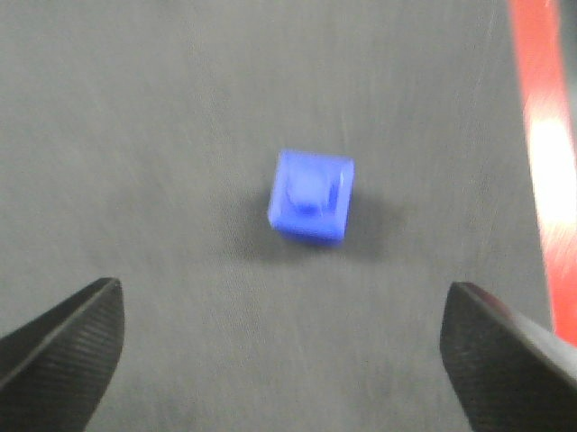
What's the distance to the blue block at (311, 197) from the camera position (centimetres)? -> 24.1 centimetres
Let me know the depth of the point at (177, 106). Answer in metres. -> 0.356 metres
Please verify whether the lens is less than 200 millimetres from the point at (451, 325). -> yes
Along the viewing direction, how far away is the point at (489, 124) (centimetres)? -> 32.5 centimetres
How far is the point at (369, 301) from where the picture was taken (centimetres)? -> 31.0 centimetres
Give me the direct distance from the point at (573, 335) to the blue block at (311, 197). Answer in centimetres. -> 20.5 centimetres
